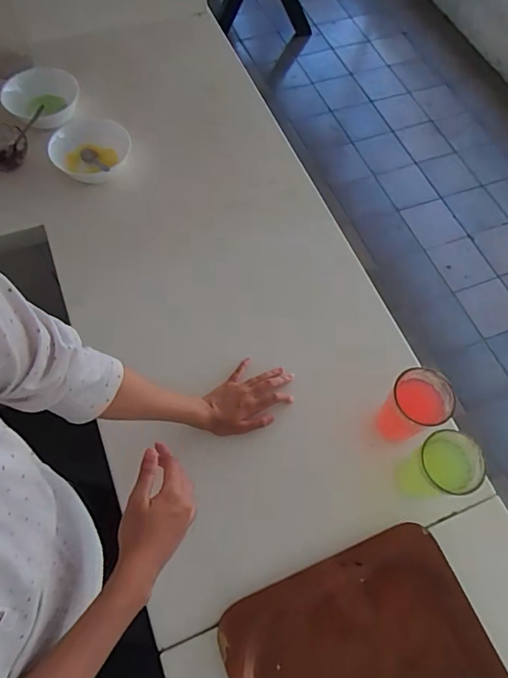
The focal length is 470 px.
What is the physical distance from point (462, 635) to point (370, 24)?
2464mm

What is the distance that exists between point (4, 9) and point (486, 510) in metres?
1.24

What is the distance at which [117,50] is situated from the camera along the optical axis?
3.319ft

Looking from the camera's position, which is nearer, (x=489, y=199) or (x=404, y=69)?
(x=489, y=199)

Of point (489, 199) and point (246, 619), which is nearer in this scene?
point (246, 619)

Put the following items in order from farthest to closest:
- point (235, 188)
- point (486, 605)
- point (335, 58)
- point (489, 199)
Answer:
point (335, 58) → point (489, 199) → point (235, 188) → point (486, 605)

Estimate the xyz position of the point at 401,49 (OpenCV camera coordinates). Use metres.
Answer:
(0.688, -1.347, 2.199)

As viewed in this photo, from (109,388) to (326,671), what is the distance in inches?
17.10

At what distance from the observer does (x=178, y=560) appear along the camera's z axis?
67.0 cm

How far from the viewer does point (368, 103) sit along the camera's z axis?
2.09 metres

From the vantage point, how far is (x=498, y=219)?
1799mm

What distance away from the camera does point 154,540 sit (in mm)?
447

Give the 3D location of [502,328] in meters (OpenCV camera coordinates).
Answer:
(0.853, -0.036, 1.622)

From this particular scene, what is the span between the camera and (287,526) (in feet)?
2.26

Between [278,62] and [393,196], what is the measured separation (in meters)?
0.92

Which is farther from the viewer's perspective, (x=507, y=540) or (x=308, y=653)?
(x=507, y=540)

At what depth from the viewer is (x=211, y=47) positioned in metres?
1.02

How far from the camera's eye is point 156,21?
996 millimetres

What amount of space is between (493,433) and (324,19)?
6.961 ft

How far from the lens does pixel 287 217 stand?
2.947ft

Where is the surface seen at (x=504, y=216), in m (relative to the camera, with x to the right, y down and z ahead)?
(0.956, -0.469, 1.808)

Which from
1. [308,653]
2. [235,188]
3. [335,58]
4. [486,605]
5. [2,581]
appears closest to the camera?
[2,581]

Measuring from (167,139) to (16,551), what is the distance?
88.6cm
